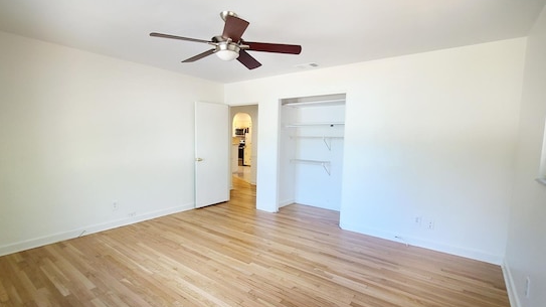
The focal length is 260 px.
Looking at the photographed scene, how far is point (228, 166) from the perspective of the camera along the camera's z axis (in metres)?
5.55

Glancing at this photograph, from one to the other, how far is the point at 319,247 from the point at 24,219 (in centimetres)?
367

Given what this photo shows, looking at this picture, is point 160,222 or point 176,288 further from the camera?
point 160,222

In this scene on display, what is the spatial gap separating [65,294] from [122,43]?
9.06 feet

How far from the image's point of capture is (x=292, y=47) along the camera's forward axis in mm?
2235

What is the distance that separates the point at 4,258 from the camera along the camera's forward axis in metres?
2.69

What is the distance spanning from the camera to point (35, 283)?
2.25 metres

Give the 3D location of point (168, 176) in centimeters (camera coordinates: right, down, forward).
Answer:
(-189, 42, 451)

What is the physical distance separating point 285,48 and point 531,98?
2.27 m

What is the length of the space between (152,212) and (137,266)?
1711 millimetres

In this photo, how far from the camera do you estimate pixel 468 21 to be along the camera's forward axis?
2.54 meters

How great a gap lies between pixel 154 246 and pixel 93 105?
214 centimetres

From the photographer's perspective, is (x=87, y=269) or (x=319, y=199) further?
(x=319, y=199)

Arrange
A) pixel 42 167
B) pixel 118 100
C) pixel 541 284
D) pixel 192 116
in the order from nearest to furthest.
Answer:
pixel 541 284
pixel 42 167
pixel 118 100
pixel 192 116

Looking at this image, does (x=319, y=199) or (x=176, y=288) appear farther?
(x=319, y=199)

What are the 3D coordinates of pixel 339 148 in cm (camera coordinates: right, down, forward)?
(127, -9, 513)

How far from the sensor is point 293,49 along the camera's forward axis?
2271 millimetres

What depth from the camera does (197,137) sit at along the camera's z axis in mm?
4894

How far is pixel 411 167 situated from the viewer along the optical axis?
354 centimetres

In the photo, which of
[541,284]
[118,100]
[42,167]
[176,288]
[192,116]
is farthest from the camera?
[192,116]

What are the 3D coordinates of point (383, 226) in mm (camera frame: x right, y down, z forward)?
(1561, 1052, 3758)

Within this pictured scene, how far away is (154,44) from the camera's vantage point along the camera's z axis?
311cm

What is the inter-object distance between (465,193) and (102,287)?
4.07 metres
